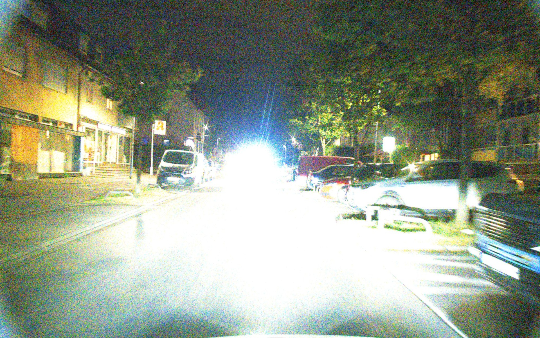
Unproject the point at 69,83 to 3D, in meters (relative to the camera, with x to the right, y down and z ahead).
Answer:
(-12.57, -4.82, 27.78)

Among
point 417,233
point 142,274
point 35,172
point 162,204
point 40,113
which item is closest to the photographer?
point 142,274

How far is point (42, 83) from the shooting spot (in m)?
24.4

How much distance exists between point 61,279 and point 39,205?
8.09 metres

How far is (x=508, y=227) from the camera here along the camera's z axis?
4.59 meters

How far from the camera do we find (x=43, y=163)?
2569 centimetres

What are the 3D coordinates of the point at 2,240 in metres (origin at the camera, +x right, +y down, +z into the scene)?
(-4.78, 1.25, 7.98)

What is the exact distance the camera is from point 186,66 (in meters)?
16.4

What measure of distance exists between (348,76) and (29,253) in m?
15.6

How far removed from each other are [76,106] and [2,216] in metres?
20.2

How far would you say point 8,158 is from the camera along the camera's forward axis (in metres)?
22.2

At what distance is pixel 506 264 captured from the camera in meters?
4.49

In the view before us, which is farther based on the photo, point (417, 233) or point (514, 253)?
point (417, 233)

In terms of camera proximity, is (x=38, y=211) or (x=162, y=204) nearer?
(x=38, y=211)

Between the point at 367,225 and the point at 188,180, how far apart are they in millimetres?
14839

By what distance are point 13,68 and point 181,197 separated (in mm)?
11130

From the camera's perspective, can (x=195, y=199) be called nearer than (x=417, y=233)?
No

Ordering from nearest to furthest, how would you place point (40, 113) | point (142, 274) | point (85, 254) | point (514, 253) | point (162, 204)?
point (514, 253) < point (142, 274) < point (85, 254) < point (162, 204) < point (40, 113)

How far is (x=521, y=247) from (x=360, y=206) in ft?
24.6

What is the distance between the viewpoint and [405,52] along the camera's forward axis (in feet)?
26.3

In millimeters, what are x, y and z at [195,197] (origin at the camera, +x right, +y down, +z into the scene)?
(-3223, 1233, 18655)

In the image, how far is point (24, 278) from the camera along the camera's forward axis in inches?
228

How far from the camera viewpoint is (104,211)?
490 inches
